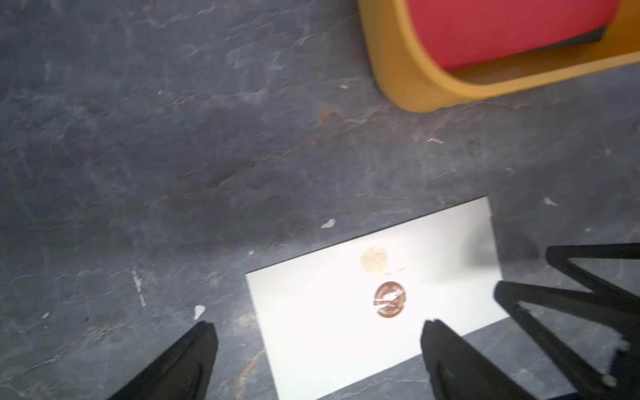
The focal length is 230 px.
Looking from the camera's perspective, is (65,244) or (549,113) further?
(549,113)

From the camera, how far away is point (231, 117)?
6.59 inches

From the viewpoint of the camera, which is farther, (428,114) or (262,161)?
(428,114)

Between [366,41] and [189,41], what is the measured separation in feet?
0.430

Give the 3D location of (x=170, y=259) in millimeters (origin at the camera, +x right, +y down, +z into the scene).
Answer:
(-110, 41, 163)

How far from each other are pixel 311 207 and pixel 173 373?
12.8cm

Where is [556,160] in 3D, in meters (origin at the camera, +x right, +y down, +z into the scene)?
(0.232, -0.036, 0.224)

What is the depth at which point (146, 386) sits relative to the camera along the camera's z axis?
0.197 ft

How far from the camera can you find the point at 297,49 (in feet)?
0.572

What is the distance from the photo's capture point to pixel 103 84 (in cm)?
15.1

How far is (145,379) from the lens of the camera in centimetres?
6.2

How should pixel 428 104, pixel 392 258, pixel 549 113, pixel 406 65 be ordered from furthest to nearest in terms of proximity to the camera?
pixel 549 113
pixel 392 258
pixel 428 104
pixel 406 65

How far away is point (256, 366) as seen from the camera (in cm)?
17.7

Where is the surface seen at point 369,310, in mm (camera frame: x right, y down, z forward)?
(43, 89, 193)

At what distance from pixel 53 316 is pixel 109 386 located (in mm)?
60

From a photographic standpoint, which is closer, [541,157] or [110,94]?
[110,94]

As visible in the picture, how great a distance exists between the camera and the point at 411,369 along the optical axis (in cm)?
20.3

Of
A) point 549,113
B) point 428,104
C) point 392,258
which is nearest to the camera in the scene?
point 428,104

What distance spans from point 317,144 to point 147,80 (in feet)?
0.414

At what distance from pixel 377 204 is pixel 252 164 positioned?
4.18 inches

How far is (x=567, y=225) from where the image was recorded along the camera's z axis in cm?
23.0

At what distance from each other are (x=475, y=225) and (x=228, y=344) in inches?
9.18

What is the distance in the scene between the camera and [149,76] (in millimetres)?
156
